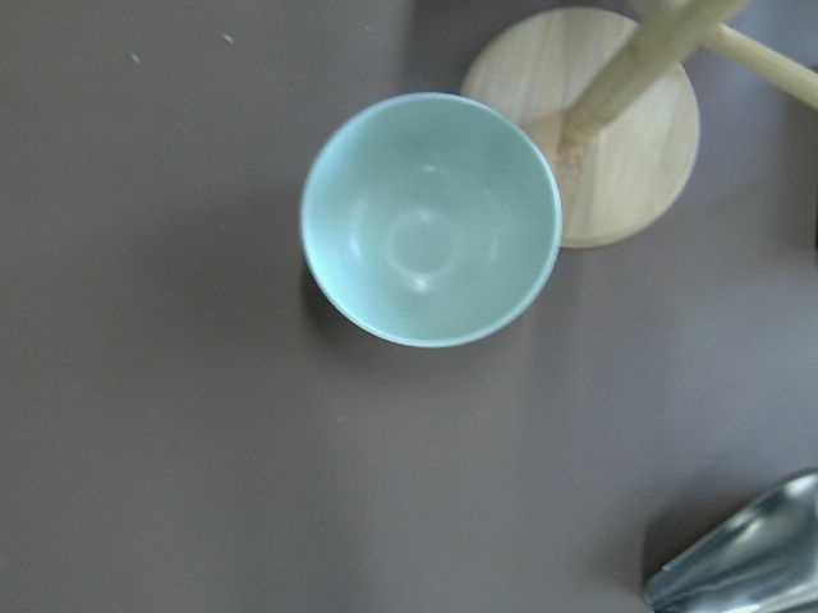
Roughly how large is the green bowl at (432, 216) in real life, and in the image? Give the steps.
True size ≈ 13.5 cm
Edges: (300, 220), (560, 220)
Size in pixels = 560 − 300 = 260 px
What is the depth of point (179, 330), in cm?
35.1
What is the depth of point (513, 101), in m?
0.36
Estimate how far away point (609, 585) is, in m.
0.36
